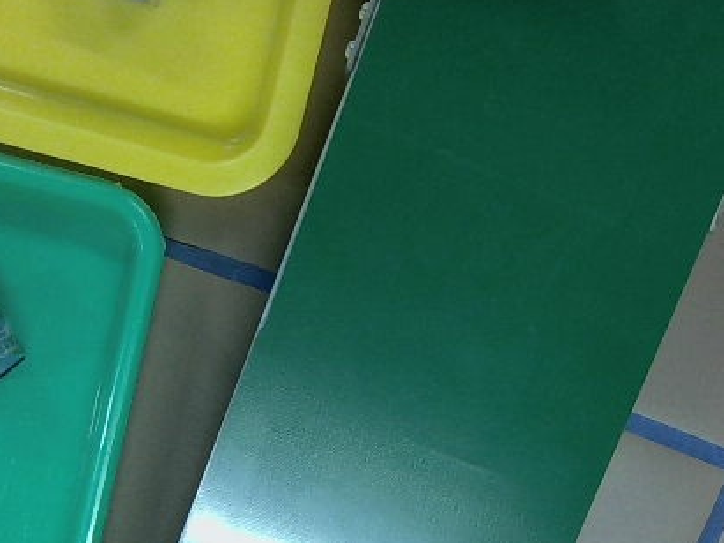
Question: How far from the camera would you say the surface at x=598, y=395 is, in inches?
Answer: 12.5 in

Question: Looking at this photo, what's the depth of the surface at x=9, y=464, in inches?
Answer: 15.4 in

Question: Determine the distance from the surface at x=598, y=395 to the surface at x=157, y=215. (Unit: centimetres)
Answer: 21.0 cm

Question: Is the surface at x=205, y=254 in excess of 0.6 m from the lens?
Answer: nope

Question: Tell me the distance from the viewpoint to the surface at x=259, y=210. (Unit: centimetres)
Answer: 38.1 cm

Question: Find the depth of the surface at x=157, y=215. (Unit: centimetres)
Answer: 38.2 cm

